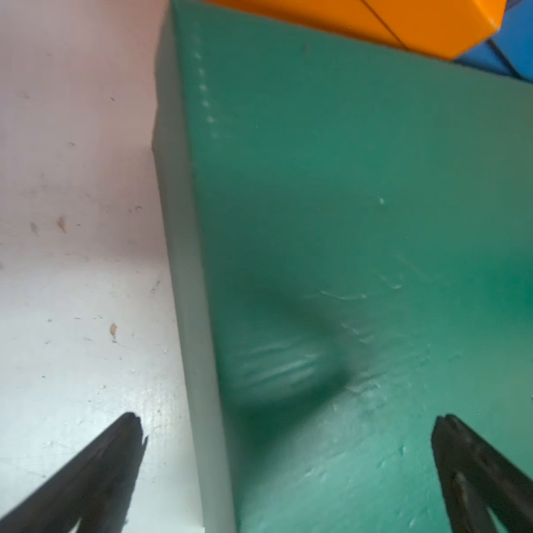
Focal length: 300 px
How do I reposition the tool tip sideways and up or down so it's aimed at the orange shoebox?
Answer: That's 3.3 inches right and 4.8 inches up.
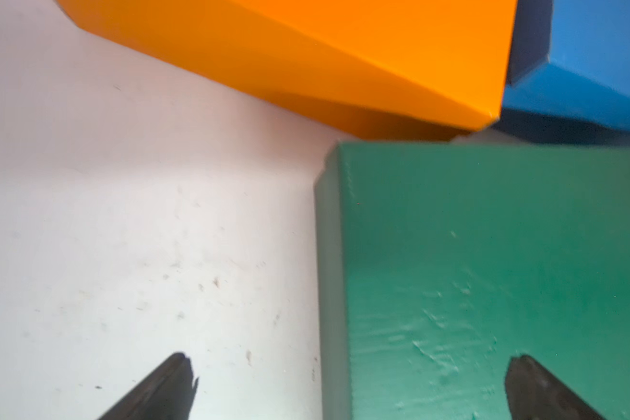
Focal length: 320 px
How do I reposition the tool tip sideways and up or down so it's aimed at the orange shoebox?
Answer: That's 0.1 inches right and 3.5 inches up.
